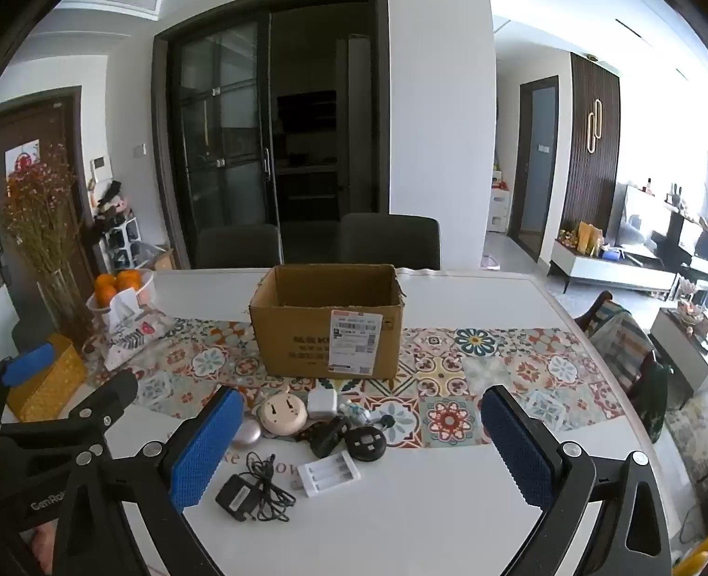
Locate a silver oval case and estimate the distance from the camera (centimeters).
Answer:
(247,435), 35.5 centimeters

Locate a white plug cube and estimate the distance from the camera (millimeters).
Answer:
(322, 400), 413 millimeters

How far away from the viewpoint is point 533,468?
6.1 cm

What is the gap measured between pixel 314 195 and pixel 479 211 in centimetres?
242.9

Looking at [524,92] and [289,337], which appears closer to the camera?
[289,337]

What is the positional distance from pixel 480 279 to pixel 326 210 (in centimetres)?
305.3

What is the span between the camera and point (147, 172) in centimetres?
155.4

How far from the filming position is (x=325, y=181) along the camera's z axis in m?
3.43

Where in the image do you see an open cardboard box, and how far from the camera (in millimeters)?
(327, 318), 416 millimeters

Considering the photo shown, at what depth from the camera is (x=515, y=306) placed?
670 millimetres

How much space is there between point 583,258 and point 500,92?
2674 mm

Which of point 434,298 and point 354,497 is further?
point 434,298

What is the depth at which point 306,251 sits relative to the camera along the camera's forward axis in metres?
2.90

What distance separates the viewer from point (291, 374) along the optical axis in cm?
48.4

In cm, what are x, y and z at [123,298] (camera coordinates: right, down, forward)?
(-55.0, 1.6, 52.0)

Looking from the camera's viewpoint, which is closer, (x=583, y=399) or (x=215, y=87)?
(x=583, y=399)

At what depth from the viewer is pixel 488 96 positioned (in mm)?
1218

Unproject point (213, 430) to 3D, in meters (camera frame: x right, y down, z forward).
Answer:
(-0.050, 0.049, 0.083)

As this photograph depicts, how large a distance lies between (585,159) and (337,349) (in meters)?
2.94

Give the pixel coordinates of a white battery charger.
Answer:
(330, 471)

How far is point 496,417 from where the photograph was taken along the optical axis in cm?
9.0
